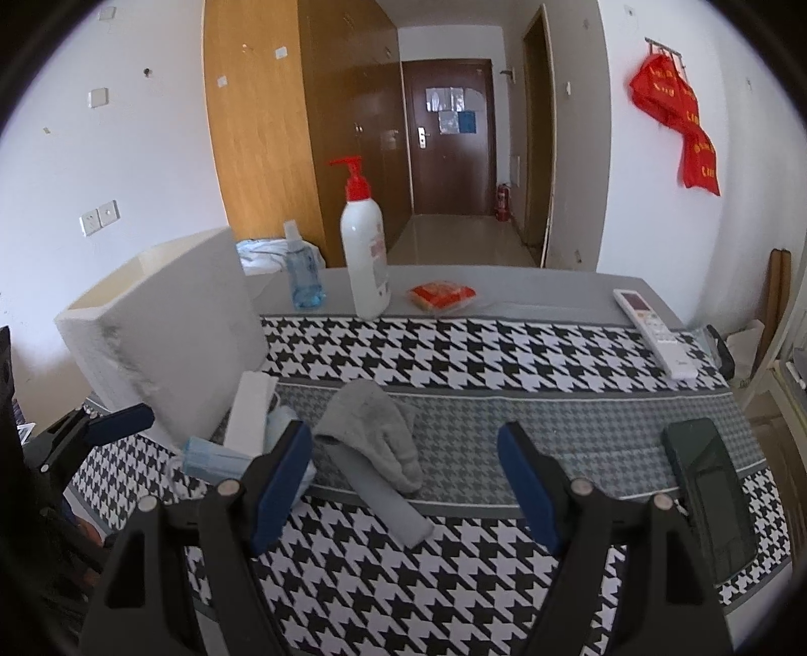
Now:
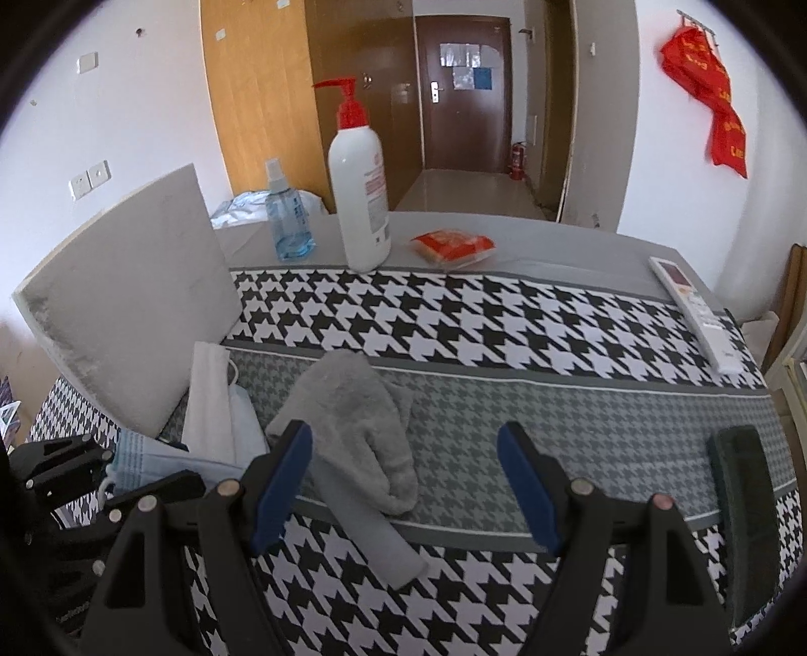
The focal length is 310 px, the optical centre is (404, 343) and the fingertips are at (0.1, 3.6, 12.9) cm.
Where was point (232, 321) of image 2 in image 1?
[261, 360]
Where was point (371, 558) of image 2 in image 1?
[391, 527]
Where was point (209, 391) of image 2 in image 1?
[255, 410]
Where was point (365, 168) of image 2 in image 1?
[370, 235]
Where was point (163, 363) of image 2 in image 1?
[209, 389]
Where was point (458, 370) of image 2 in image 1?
[449, 392]
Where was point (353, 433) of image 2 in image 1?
[375, 434]
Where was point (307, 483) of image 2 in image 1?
[336, 478]
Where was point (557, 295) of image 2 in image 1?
[528, 331]
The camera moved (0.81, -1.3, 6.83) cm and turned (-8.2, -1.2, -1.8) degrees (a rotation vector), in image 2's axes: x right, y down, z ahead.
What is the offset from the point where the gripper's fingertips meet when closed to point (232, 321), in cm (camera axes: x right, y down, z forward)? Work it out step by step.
Same point in image 1: (261, 360)
Lens distortion: too large to triangulate
Depth ≈ 26.9 cm
Right of the camera ≈ -16.8 cm
Down from the camera ≈ -2.1 cm
Offset = (right, down, depth) - fingertips = (-16.8, -2.1, 26.9) - (0.1, 3.6, 12.9) = (-16.9, -5.7, 14.0) cm
Between the fingers? no
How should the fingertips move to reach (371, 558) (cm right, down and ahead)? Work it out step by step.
Same point in image 1: (391, 527)
Lens distortion: too large to triangulate
Depth ≈ 12.6 cm
Right of the camera ≈ -1.6 cm
Down from the camera ≈ 10.7 cm
Offset = (right, down, depth) - fingertips = (-1.6, 10.7, 12.6) - (0.1, 3.6, 12.9) = (-1.7, 7.1, -0.3) cm
Between the fingers? no
